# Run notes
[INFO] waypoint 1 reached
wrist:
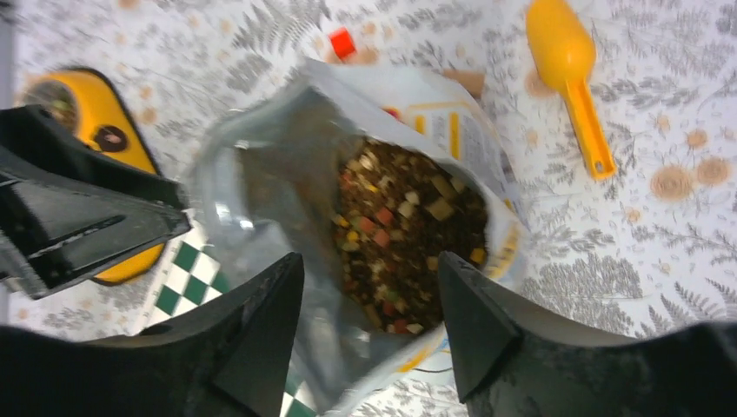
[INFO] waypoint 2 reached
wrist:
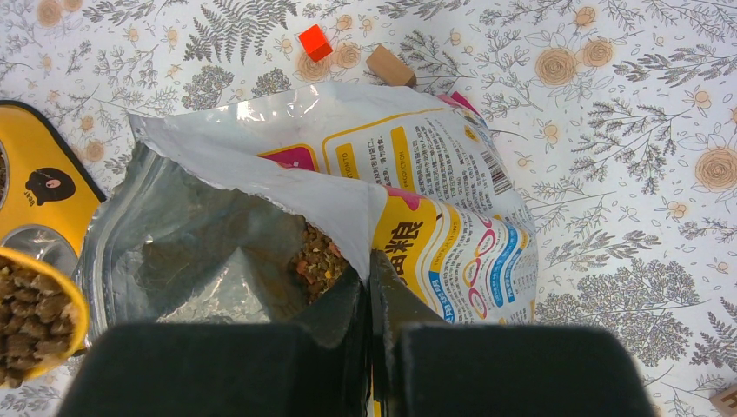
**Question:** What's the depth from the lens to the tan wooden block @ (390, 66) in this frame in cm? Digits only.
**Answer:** 39.2

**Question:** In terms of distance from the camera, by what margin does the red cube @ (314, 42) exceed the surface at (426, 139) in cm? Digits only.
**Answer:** 20.5

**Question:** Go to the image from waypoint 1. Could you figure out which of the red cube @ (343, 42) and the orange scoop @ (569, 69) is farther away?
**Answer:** red cube

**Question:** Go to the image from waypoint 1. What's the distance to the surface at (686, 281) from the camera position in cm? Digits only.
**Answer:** 40.9

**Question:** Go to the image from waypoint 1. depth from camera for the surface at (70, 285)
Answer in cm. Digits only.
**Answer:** 21.4

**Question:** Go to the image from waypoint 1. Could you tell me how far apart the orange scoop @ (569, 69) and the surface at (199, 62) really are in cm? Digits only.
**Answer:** 51.0

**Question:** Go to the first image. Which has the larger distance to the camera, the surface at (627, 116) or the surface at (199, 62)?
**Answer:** surface at (199, 62)

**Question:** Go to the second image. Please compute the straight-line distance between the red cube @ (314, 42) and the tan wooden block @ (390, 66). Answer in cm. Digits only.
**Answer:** 9.0

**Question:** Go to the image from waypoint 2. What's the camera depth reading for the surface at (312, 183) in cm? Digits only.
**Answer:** 14.0

